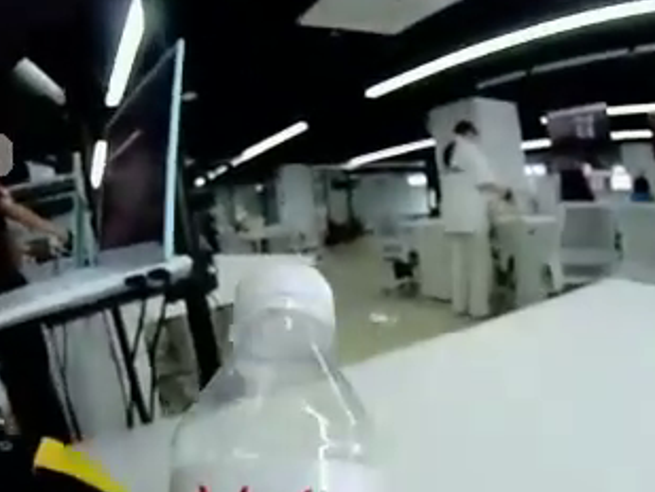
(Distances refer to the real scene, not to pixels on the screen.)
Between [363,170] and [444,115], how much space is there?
1.368 m

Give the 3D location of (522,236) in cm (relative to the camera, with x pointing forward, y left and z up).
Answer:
(318.5, -147.4, 12.8)

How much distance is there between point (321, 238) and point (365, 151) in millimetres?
1267

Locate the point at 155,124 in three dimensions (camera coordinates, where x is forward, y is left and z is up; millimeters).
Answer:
(467, 185, 144)

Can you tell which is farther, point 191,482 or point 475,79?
point 475,79

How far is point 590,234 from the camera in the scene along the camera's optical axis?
245.5 centimetres

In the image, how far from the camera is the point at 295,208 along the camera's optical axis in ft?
17.767

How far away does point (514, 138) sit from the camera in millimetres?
5374

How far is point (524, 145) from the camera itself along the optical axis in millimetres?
5385

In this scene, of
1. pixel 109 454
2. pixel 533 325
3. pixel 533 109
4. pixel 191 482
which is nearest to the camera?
pixel 191 482

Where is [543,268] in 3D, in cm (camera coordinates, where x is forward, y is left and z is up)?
(294.5, -154.4, -9.0)

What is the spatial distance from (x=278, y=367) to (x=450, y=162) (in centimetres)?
342.5

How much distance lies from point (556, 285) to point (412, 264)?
1956 millimetres

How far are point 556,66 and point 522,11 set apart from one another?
1.642 m

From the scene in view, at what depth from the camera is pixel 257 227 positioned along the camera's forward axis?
5377mm

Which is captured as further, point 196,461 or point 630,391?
point 630,391

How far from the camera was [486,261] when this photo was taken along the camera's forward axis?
334.1 cm

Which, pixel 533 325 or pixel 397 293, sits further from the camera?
pixel 397 293

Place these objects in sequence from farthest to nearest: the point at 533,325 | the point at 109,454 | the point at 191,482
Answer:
1. the point at 533,325
2. the point at 109,454
3. the point at 191,482

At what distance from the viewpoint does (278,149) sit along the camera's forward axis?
5.456m

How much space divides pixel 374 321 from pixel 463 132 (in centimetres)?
169.0

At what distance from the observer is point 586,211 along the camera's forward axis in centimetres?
247.1

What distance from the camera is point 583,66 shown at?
471.8 centimetres
